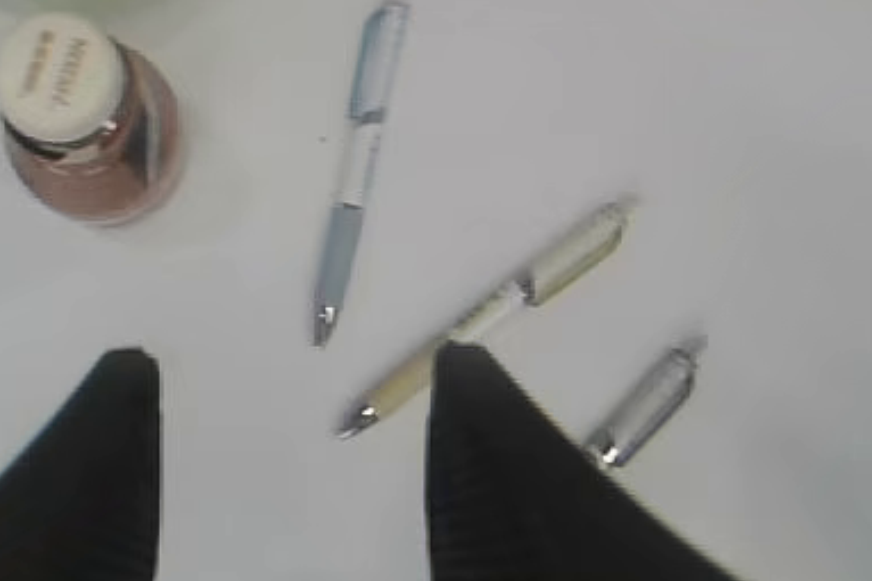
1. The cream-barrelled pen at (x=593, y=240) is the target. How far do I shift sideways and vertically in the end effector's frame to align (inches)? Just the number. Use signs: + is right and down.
(4.7, 4.8)
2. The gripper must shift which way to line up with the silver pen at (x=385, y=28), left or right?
right
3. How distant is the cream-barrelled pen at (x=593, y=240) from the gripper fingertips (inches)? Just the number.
13.2
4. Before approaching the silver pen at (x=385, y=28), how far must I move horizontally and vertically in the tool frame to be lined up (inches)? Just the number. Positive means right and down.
(1.6, 1.8)
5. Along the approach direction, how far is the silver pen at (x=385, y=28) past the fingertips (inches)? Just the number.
12.8
